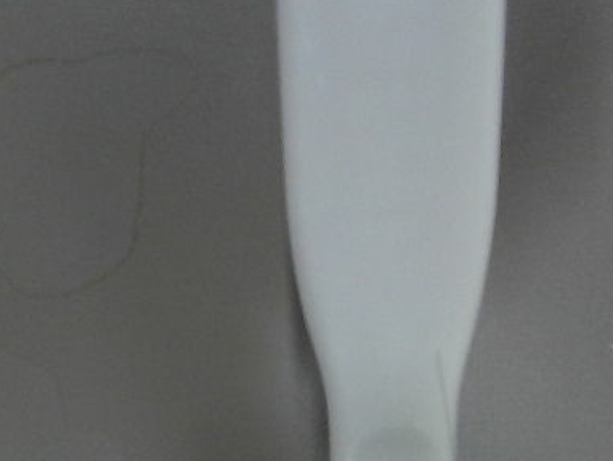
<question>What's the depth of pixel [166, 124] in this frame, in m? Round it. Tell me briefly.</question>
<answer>From the lens, pixel [166, 124] is about 0.22 m away.</answer>
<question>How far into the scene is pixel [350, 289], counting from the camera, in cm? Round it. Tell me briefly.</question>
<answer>The camera sees pixel [350, 289] at a depth of 17 cm.</answer>
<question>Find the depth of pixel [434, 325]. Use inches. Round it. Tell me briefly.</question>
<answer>The camera sees pixel [434, 325] at a depth of 7 in.</answer>
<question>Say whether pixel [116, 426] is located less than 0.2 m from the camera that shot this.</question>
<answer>no</answer>
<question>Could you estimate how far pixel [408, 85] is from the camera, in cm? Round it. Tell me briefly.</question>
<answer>Relative to the camera, pixel [408, 85] sits at a depth of 16 cm.</answer>
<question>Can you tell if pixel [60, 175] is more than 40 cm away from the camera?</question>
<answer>no</answer>
